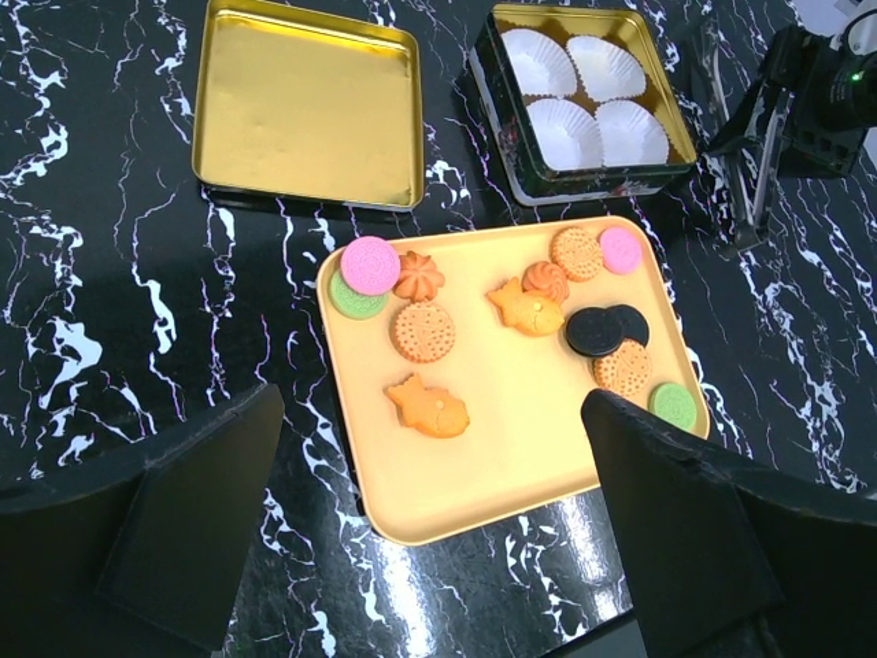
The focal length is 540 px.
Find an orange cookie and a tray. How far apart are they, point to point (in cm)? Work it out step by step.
Orange cookie: pixel (425, 335), depth ≈ 40.4 cm
Tray: pixel (522, 458), depth ≈ 41.0 cm
Gap in the image plane ≈ 12.0 cm
Depth gap = 41.0 - 40.4 = 0.6 cm
Total distance = √(gap in the image plane² + depth gap²) = √(12.0² + 0.6²) = 12.0 cm
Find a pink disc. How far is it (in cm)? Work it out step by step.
Position in the image: (370, 259)
Opposite edges: (340, 265), (399, 265)
Span in pixels = 399 - 340 = 59 px
Physical span ≈ 4.3 cm
Distance from the camera = focal length · physical span / span in pixels = 540 · 4.3 / 59 = 39.4 cm
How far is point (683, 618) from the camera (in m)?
0.095
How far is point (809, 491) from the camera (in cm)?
8.2
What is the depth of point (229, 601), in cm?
11.1
